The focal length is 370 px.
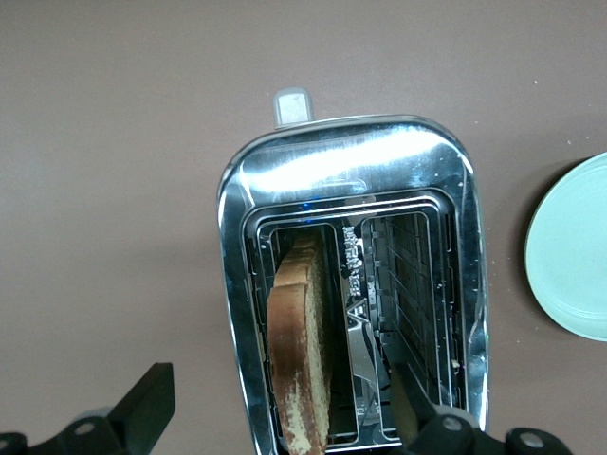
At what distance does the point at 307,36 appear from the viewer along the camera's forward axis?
0.363 meters

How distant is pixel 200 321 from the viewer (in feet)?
1.345

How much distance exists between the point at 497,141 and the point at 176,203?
1.116 feet

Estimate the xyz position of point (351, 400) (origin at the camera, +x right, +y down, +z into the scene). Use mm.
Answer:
(28, 105, 226)

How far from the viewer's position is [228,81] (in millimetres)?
371

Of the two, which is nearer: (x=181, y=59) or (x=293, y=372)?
(x=293, y=372)

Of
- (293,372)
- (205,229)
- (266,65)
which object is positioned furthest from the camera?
(205,229)

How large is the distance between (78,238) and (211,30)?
0.261 meters

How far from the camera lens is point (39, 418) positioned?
1.416ft

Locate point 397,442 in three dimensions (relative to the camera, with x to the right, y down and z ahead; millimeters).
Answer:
(57, 131, 226)

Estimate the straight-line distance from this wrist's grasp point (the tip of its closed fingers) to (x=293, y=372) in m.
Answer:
0.010

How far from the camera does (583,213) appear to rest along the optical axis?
0.378 metres

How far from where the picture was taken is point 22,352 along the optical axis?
1.376 feet

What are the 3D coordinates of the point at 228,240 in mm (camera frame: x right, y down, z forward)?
(-44, 5, 209)

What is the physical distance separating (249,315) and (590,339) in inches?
15.93

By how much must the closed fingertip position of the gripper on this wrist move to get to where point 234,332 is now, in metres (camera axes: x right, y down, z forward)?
(-0.032, -0.002, 0.054)

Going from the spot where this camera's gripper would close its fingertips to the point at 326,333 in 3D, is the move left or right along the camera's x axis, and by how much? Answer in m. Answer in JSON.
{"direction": "right", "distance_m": 0.023}

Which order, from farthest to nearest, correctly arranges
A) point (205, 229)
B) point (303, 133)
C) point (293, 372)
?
1. point (205, 229)
2. point (303, 133)
3. point (293, 372)

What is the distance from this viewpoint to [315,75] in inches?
14.52

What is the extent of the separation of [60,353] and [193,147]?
0.284m

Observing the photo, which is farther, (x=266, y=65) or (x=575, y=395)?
(x=575, y=395)

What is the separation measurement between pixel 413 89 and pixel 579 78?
16.6 cm

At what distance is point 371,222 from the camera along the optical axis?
209 mm

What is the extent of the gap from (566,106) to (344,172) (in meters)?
0.311

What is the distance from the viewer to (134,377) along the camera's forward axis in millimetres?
422

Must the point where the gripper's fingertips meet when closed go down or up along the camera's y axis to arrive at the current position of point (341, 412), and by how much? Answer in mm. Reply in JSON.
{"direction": "down", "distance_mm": 51}

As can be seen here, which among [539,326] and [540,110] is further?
[539,326]
